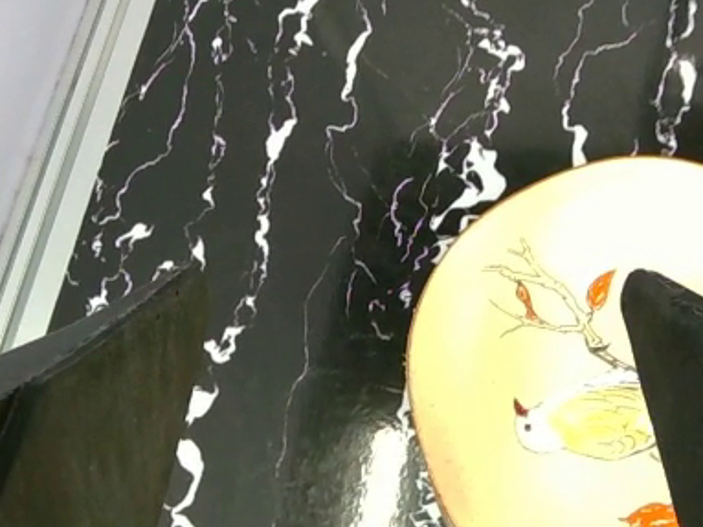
For the fingers to line up with the bird plate near (x=524, y=381), the hand should shift 44 millimetres right.
The bird plate near (x=524, y=381) lies at roughly 325 millimetres from the camera.
